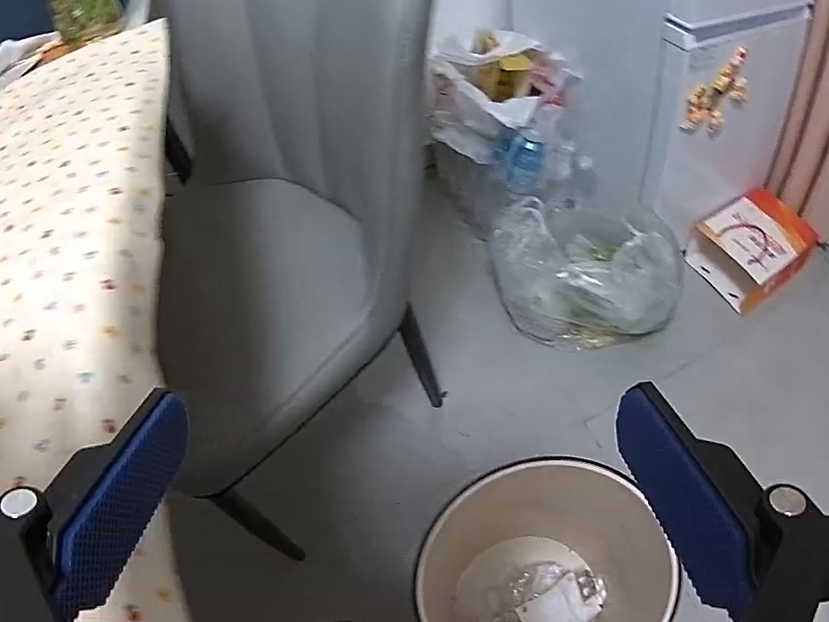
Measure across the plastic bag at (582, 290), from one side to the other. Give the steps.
Physical size ≈ 26.7 cm
Edges: (577, 347), (591, 210)
Size in pixels = √((591 − 577)² + (347 − 210)²) = 138 px
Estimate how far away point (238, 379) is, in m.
0.566
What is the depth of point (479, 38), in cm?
116.8
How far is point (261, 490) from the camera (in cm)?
90.0
